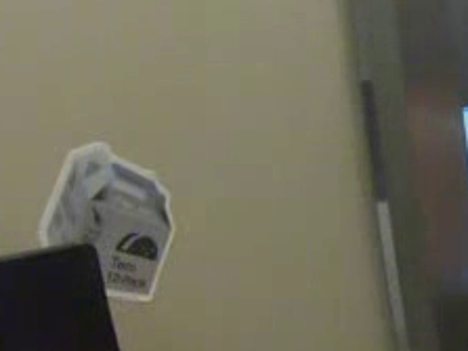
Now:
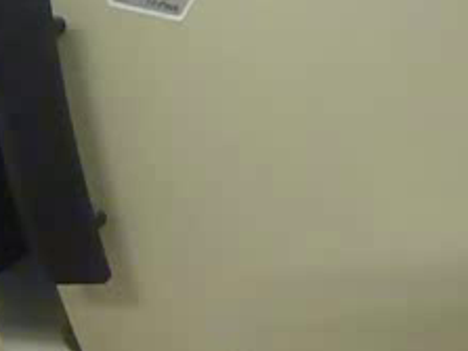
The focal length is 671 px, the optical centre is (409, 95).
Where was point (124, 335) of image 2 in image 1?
out of view
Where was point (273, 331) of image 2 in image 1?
out of view
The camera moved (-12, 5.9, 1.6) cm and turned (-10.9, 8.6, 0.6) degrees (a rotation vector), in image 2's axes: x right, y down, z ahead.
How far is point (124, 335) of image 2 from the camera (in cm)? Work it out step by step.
In image 1: out of view, so can't triangulate
Estimated depth ≈ 29.0 cm
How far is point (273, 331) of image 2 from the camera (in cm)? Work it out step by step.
In image 1: out of view, so can't triangulate
Estimated depth ≈ 29.7 cm
